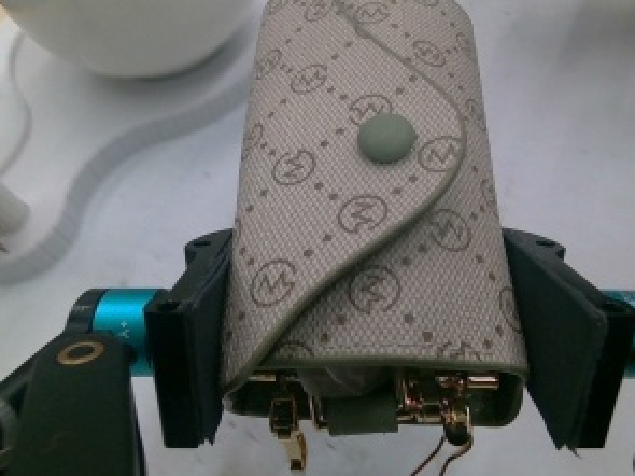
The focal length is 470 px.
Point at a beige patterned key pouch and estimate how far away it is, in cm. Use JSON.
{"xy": [369, 309], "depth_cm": 7.7}
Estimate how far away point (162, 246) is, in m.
0.224
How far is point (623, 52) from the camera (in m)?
0.271
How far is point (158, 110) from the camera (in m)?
0.250
